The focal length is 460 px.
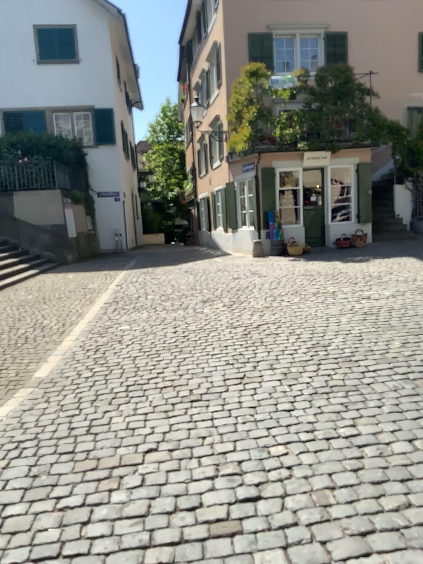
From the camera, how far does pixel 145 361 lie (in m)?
4.82

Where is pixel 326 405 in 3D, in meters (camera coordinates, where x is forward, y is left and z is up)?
(3.50, -0.86, -0.95)

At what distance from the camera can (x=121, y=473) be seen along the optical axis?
9.21ft

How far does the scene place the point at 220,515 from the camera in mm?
2338

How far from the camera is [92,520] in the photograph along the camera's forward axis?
240 cm

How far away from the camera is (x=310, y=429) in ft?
10.3

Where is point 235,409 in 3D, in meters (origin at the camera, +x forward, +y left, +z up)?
(3.57, -0.18, -1.00)

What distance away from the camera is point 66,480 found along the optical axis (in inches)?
110

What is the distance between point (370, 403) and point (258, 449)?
3.42ft

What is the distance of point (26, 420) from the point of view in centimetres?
370

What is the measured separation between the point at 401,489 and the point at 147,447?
61.9 inches

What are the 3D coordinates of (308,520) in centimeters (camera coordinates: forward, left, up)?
(225, -47, -117)

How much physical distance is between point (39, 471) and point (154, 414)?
94cm

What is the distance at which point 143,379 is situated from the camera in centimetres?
437

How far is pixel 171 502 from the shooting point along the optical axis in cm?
249

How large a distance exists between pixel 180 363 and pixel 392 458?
2422mm
